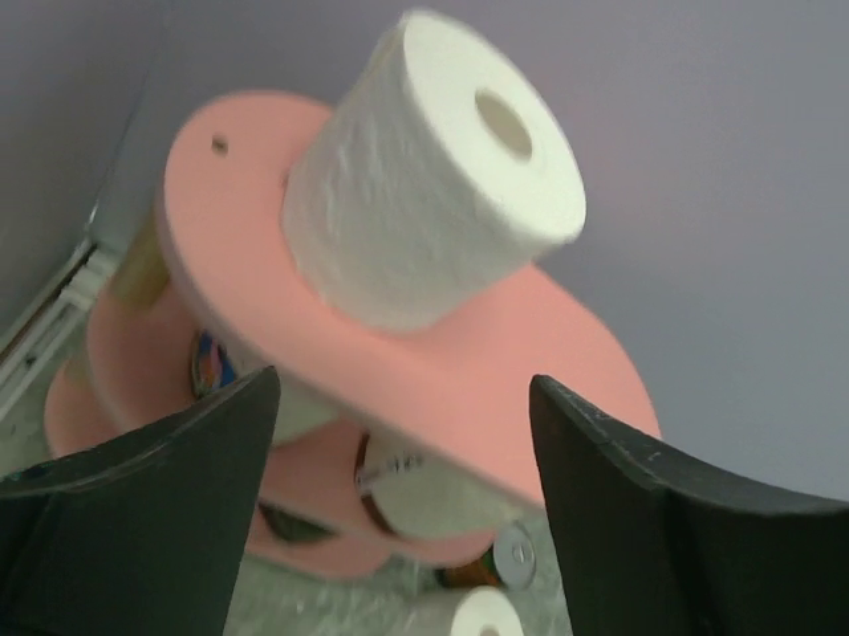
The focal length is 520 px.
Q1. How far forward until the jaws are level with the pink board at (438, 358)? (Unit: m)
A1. around 0.084 m

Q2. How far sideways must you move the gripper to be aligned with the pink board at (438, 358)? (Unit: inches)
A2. right 0.5 in

